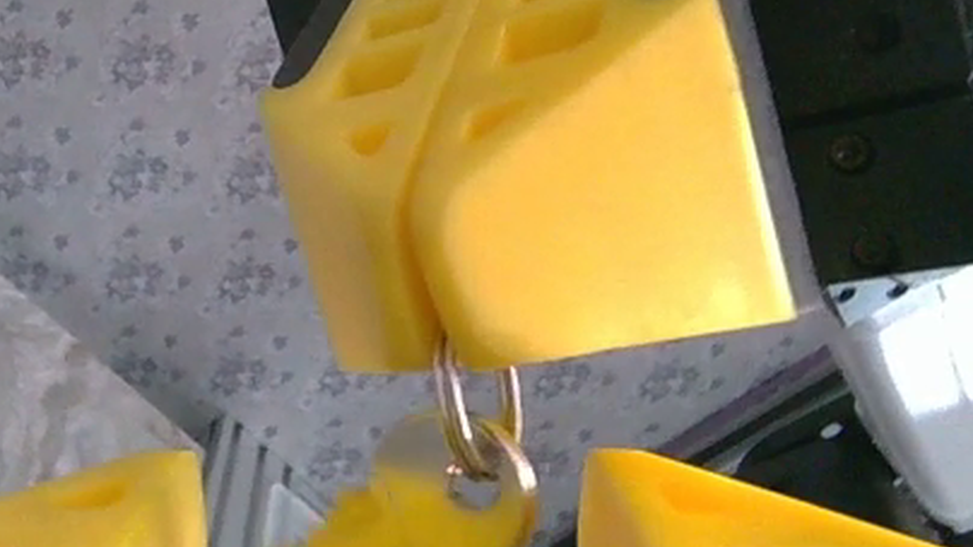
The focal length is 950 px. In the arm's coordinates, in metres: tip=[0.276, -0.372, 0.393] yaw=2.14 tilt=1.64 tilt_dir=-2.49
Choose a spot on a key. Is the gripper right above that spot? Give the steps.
Key: at (410, 519)
Going straight down, the gripper lands at: (391, 501)
Gap right in the image ≈ -0.002 m
Gap up in the image ≈ -0.007 m
Image right, in the arm's axes = (cos(yaw), sin(yaw)) = (cos(2.14), sin(2.14)) = (-0.539, 0.842)
Image up, in the arm's axes = (-sin(yaw), cos(yaw)) = (-0.842, -0.539)
Move = gap right × image right + gap up × image up = -0.002 × (-0.539, 0.842) + (-0.007) × (-0.842, -0.539) = (0.007, 0.002) m
New position = tip + move = (0.276, -0.372) + (0.007, 0.002) = (0.283, -0.370) m
Length of the move = √(0.007² + 0.002²) = 0.007 m
Lined up (within 0.02 m)? 0.007 < 0.02, so yes
